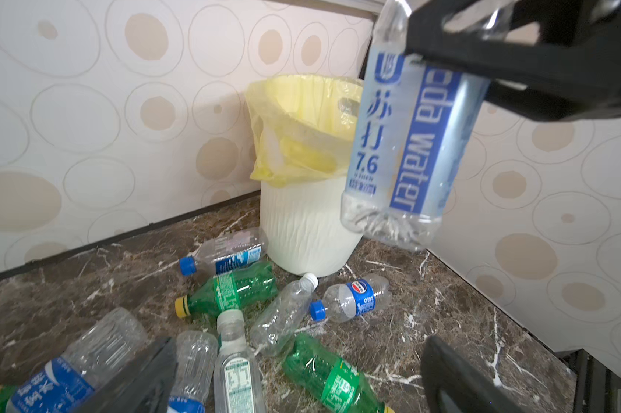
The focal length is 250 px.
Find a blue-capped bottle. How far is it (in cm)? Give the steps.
Position in the image: (420, 101)
Opposite edges: (360, 106), (471, 128)
Span in pixels = √((471 − 360)² + (128 − 106)²) = 113 px
True span ≈ 5.7 cm
Distance from the camera = focal length × true span ÷ span in pixels = 250 × 5.7 ÷ 113 = 12.6 cm
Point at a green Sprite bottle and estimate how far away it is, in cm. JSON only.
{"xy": [315, 368], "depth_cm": 34.5}
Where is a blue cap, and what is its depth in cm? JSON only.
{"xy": [317, 309], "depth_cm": 42.2}
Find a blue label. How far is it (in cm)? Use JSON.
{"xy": [55, 391], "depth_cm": 26.8}
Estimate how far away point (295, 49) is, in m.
0.538
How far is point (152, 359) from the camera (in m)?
0.080
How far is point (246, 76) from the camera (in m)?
0.507
